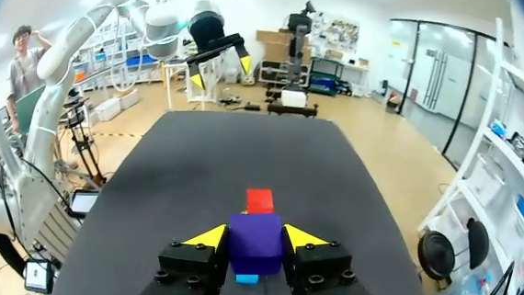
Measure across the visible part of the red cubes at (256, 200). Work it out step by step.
Physical span ≈ 3.1 cm
Opposite edges: (246, 200), (272, 200)
Span in pixels = 272 - 246 = 26 px
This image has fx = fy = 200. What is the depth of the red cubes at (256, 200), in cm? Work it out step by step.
Distance = focal length * physical span / span in pixels = 200 * 3.1 / 26 = 23.8 cm
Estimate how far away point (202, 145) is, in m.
0.527
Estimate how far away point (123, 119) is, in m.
2.249
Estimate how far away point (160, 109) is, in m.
2.489
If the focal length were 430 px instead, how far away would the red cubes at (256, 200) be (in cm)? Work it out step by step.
Distance = focal length * physical span / span in pixels = 430 * 3.1 / 26 = 51.3 cm
